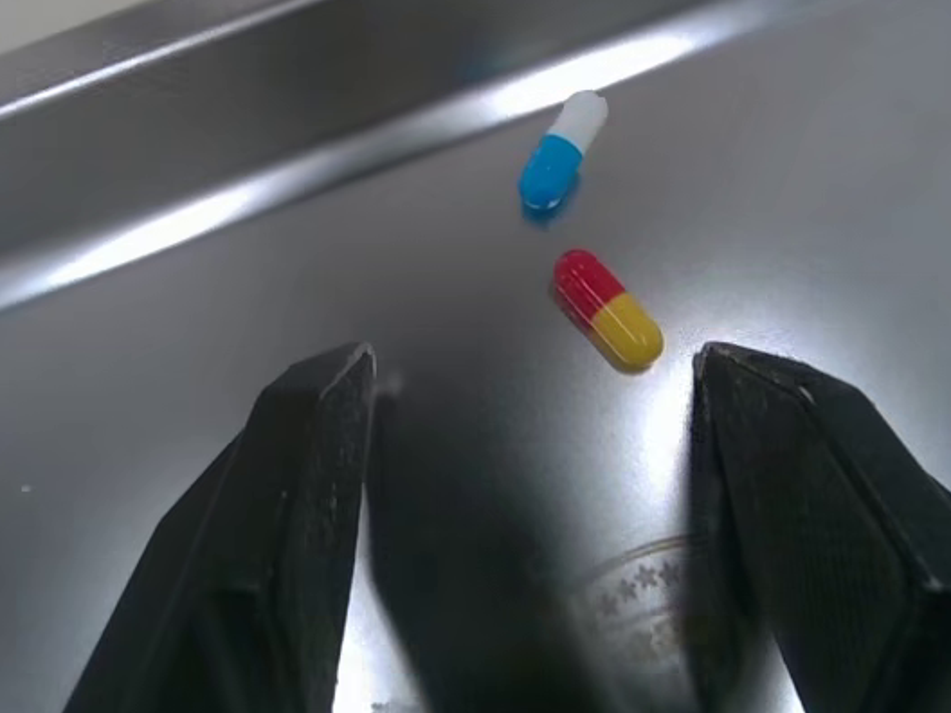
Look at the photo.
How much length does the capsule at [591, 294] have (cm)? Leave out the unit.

2.1

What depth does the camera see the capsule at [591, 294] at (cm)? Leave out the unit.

10.9

